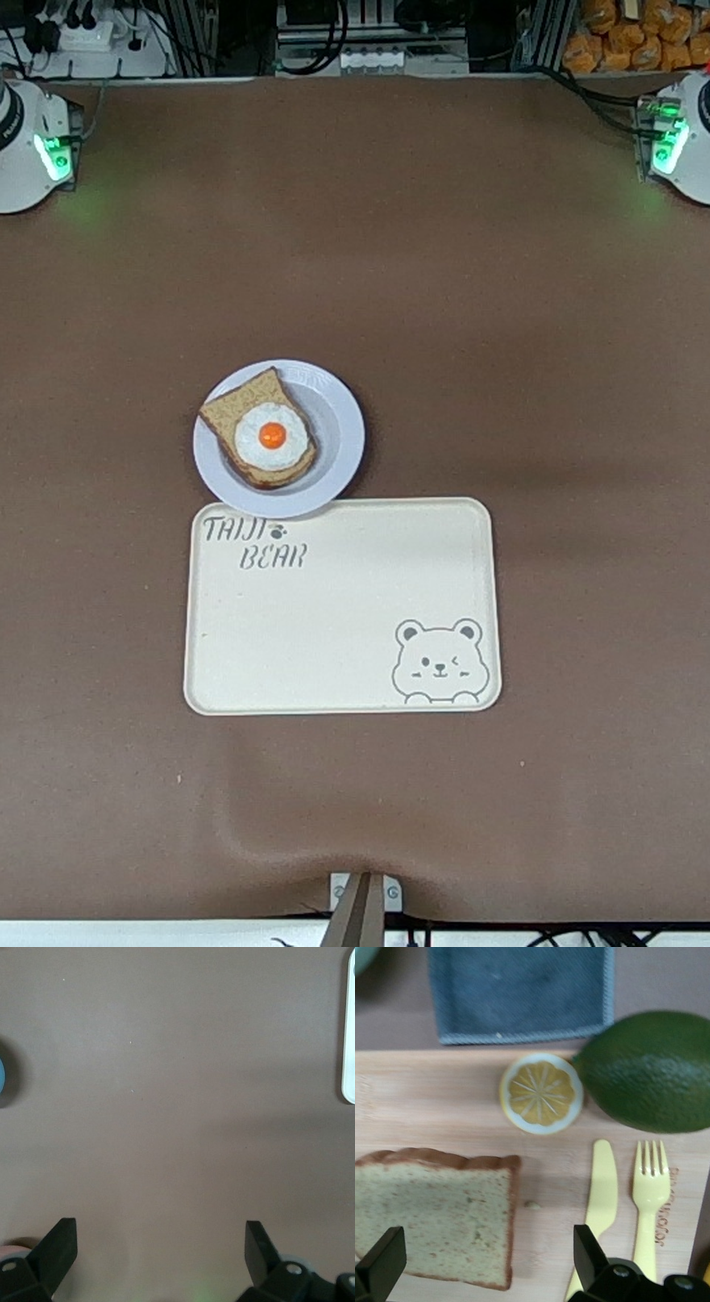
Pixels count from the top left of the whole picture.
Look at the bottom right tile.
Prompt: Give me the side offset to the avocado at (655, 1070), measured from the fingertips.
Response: 81 mm right, more or less.

